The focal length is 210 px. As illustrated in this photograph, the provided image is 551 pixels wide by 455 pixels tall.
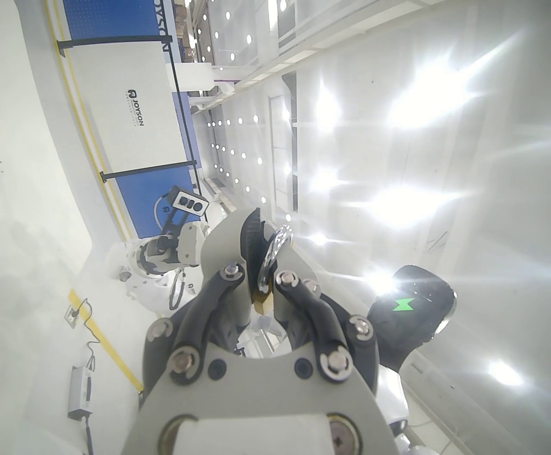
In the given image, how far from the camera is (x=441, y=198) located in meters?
3.572

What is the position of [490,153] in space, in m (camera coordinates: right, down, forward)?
(3.373, -1.118, 2.838)

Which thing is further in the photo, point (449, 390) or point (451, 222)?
point (449, 390)

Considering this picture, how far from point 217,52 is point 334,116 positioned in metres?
4.739

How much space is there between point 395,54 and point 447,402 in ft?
23.111

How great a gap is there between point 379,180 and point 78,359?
205.80 inches

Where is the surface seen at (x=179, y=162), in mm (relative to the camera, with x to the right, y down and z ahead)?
(-1238, -909, 2870)

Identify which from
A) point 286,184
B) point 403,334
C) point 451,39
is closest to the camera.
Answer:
point 403,334

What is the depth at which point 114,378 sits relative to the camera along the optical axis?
1615mm

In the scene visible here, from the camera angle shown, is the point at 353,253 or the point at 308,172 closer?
the point at 353,253

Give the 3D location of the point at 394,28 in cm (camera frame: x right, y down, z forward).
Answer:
(228.9, -360.3, 340.2)

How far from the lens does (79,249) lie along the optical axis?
0.510 metres

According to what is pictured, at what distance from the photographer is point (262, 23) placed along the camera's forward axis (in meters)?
5.297

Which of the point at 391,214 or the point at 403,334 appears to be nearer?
the point at 403,334

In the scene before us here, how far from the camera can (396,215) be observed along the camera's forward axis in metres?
4.307

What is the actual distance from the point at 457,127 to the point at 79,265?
4.728 m

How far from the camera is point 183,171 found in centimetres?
292.8

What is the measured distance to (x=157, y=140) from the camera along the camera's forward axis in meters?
2.648

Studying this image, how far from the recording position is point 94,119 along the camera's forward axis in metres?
2.318

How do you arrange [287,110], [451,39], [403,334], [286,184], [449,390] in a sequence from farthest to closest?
[286,184], [287,110], [449,390], [451,39], [403,334]

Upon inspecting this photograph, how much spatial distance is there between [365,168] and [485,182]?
2117 mm

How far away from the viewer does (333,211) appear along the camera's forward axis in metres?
5.614

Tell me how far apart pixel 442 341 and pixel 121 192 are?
20.690 ft
